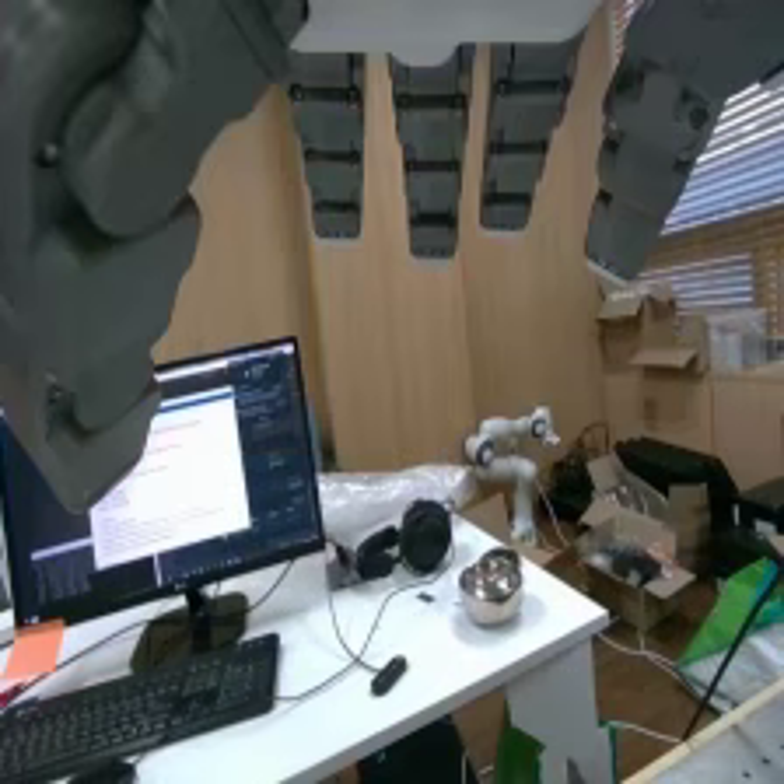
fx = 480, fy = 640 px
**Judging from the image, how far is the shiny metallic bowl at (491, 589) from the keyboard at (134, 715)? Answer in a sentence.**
My estimate is 57.5 cm.

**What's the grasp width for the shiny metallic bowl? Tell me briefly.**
About 9.9 cm across.

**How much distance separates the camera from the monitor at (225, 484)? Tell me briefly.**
About 91.9 cm.

